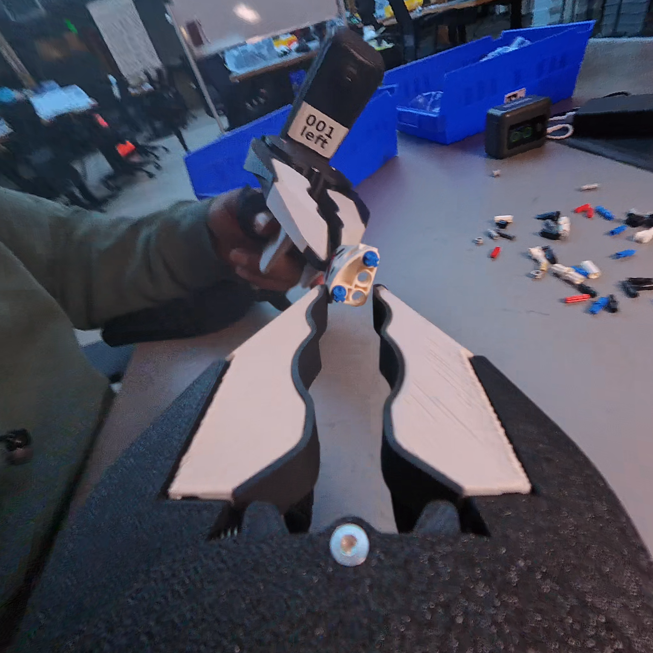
[request] The surface at x=93, y=129 is how far from the camera? Tell me briefly.
[reply] About 3.75 metres from the camera.
[request] distance from the surface at x=540, y=146 to the surface at x=25, y=45? Tell me briefly.
[reply] Roughly 6.83 metres.
[request] Has the surface at x=25, y=45 got more than 2 metres of space between it and the camera?
[reply] Yep
[request] Depth reading at the surface at x=634, y=489? Tell me briefly.
[reply] Roughly 0.16 metres from the viewpoint.
[request] does the camera sit more than 2 metres from the surface at x=178, y=174
[reply] Yep
[request] Which of the surface at x=116, y=9 and the surface at x=449, y=150 is at the greater distance from the camera? Tell me briefly.
[reply] It would be the surface at x=116, y=9.
[request] Please report the distance between the lens and the surface at x=540, y=146. Tell me briefly.
[reply] The surface at x=540, y=146 sits about 0.46 metres away.
[request] How much distance lies between the surface at x=449, y=150 and the surface at x=634, y=489, point to point? Tell me briefly.
[reply] roughly 0.54 metres
